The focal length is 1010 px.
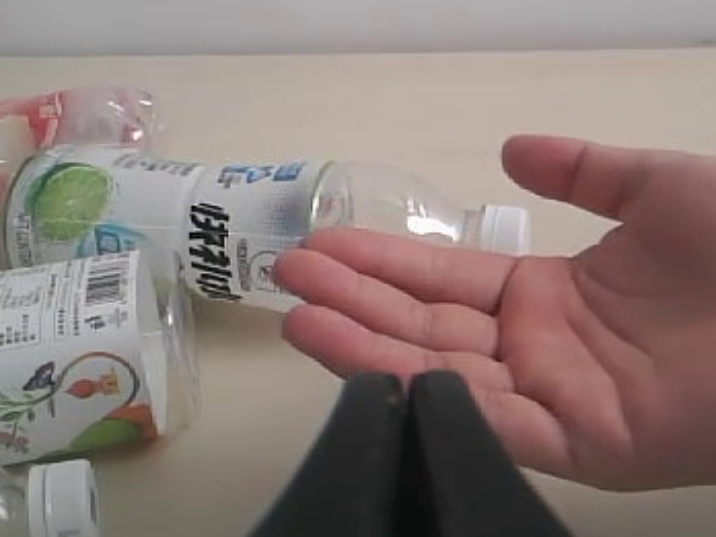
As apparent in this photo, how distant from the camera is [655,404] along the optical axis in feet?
0.77

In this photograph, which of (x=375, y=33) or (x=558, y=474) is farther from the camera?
(x=375, y=33)

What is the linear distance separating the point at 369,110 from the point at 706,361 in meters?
0.40

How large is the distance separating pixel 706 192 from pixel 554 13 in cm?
45.8

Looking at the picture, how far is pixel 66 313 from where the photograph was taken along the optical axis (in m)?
0.35

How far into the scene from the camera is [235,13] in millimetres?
686

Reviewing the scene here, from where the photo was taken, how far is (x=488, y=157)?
558 millimetres

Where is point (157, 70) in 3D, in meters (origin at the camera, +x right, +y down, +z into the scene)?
(-0.135, -0.132, 0.677)

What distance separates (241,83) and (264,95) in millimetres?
27

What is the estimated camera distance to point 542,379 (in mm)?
247

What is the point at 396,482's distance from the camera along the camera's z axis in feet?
0.32

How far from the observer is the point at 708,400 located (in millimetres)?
229

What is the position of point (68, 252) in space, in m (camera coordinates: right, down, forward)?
(-0.122, -0.008, 0.438)

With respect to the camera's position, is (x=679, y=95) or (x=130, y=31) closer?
(x=679, y=95)

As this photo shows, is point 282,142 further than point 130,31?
No

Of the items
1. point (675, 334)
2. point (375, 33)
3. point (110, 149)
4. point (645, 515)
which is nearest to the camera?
point (675, 334)

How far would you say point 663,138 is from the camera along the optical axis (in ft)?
1.84

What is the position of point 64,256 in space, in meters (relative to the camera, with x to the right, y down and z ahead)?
(-0.124, -0.006, 0.440)

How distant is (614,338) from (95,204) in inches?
10.17

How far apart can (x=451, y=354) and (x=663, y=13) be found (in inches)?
19.07

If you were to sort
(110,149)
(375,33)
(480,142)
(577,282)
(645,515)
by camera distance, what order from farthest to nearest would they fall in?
(375,33) → (480,142) → (110,149) → (645,515) → (577,282)

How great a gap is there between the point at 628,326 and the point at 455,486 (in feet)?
0.55

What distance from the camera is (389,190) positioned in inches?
16.51
